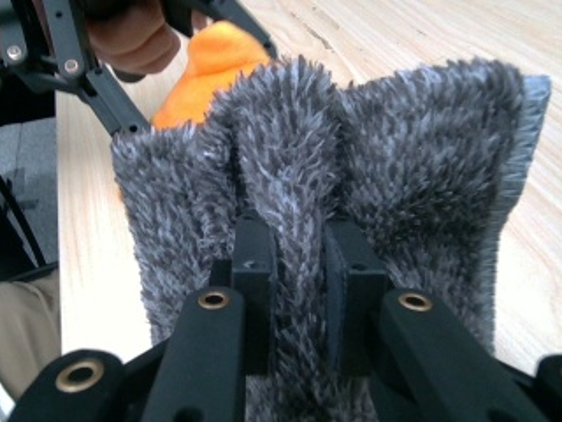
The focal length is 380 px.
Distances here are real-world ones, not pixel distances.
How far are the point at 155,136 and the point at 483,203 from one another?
0.266ft

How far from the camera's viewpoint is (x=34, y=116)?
121.3cm

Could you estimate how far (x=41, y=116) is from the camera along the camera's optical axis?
3.993 ft

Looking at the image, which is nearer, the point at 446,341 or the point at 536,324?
the point at 446,341

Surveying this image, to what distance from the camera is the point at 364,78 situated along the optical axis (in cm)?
32.7

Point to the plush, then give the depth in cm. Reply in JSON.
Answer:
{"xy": [211, 53], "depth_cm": 14.2}

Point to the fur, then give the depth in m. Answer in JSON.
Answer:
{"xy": [410, 150], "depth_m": 0.089}

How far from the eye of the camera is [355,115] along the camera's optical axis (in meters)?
0.092

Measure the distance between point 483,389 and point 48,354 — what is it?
329 millimetres

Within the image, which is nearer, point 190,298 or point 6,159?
point 190,298

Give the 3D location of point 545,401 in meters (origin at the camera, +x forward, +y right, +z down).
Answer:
(0.056, 0.037, 0.027)

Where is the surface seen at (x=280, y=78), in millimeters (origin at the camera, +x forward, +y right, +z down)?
(86, 0, -30)

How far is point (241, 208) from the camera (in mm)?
95

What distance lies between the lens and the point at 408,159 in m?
0.089

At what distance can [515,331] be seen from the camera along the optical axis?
0.618ft

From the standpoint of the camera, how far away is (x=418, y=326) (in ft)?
0.209

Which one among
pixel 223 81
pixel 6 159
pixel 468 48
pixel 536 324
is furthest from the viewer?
pixel 6 159

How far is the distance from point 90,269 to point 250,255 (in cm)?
19.6

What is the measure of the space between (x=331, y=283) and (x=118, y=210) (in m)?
0.220
